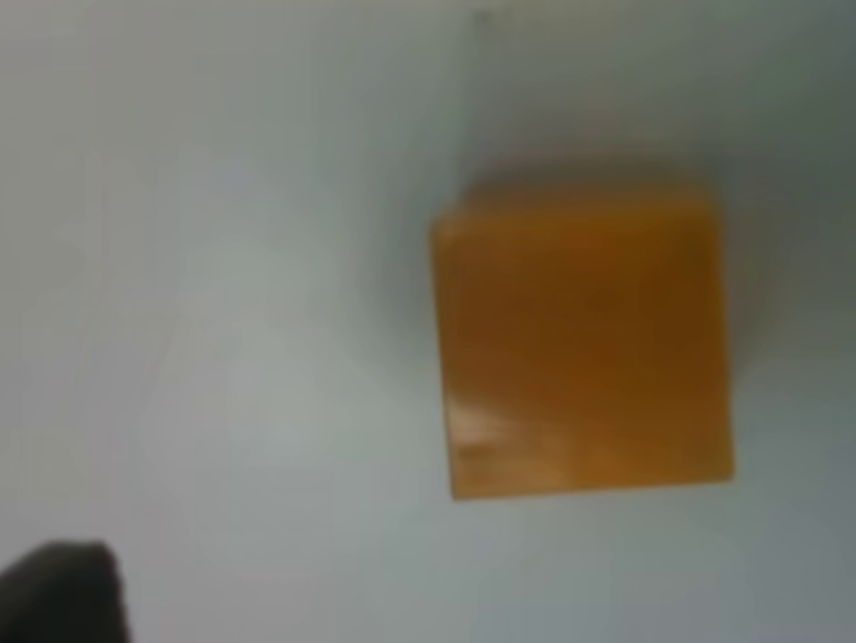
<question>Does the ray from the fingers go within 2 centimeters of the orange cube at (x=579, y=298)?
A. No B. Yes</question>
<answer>B</answer>
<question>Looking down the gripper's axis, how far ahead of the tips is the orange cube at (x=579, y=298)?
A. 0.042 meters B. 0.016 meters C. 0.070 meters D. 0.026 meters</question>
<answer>C</answer>
